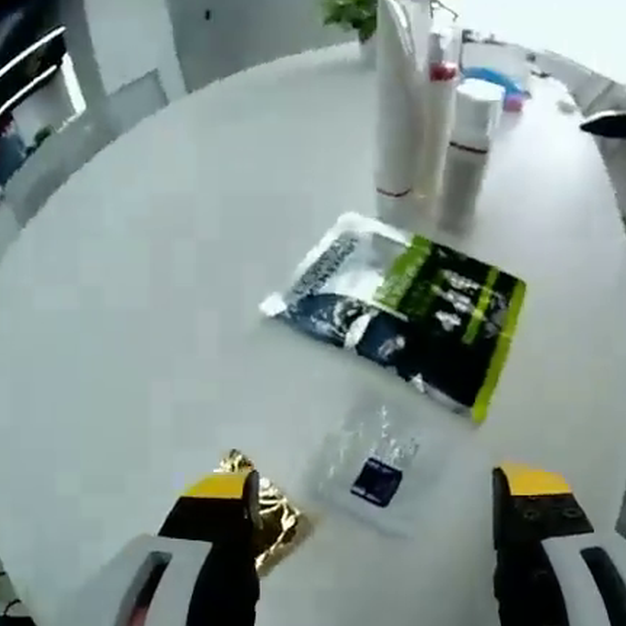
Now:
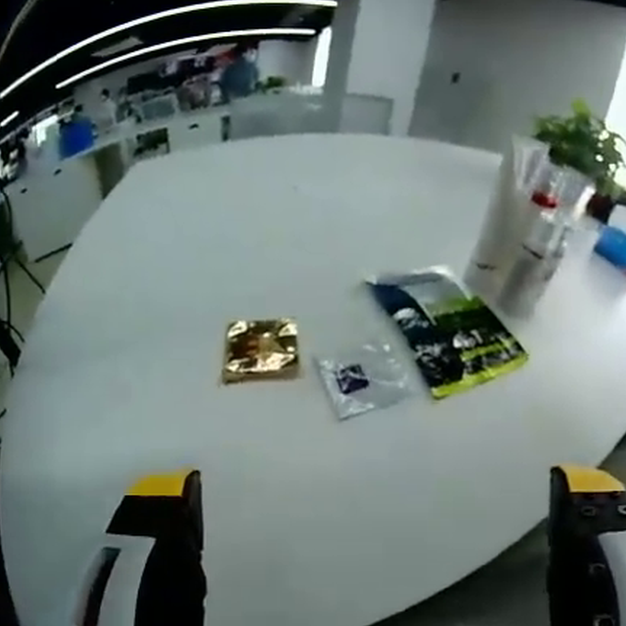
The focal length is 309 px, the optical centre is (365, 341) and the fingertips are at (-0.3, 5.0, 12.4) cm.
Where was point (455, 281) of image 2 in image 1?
[373, 228]
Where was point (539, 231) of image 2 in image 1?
[464, 117]
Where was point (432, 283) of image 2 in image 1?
[352, 255]
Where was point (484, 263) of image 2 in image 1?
[402, 187]
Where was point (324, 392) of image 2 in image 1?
[361, 525]
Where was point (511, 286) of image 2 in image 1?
[454, 199]
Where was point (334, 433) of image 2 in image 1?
[402, 567]
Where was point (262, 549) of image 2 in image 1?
out of view
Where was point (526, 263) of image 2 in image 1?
[466, 165]
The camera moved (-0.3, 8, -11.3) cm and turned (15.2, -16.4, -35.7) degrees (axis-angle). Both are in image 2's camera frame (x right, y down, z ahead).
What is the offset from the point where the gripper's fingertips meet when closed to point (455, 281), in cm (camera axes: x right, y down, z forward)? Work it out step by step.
Same point in image 1: (373, 228)
Lens distortion: small
Corrected for the turn = (373, 228) rotated by (-15.2, 16.4, 35.7) degrees = (499, 359)
Shift in y = 359 − 281 = 78 px
Pixels from centre = 359 − 341 = 18 px
Depth = (focal length × move down − pixels from centre × move ahead) ÷ shift = (309 × 8 − 18 × (-11.3)) ÷ 78 = (2472 − (-203.4)) ÷ 78 = 2675.4 ÷ 78 = 34.3 cm
Right of the camera ≈ 10.4 cm
Down from the camera ≈ -7.0 cm
From the fingertips = (right, down, depth) − fingertips = (10.4, -7.0, 34.3) − (-0.3, 5.0, 12.4) = (10.7, -12.0, 21.9) cm
If I closed now, would that point be between the fingertips? no
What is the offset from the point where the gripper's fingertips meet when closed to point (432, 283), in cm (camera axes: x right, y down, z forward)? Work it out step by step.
Same point in image 1: (352, 255)
Lens distortion: small
Corrected for the turn = (352, 255) rotated by (-15.2, 16.4, 35.7) degrees = (465, 368)
Shift in y = 368 − 283 = 85 px
Pixels from centre = 368 − 341 = 27 px
Depth = (focal length × move down − pixels from centre × move ahead) ÷ shift = (309 × 8 − 27 × (-11.3)) ÷ 85 = (2472 − (-305.1)) ÷ 85 = 2777.1 ÷ 85 = 32.7 cm
Right of the camera ≈ 7.3 cm
Down from the camera ≈ -6.2 cm
From the fingertips = (right, down, depth) − fingertips = (7.3, -6.2, 32.7) − (-0.3, 5.0, 12.4) = (7.6, -11.2, 20.3) cm
If I closed now, would that point be between the fingertips? no
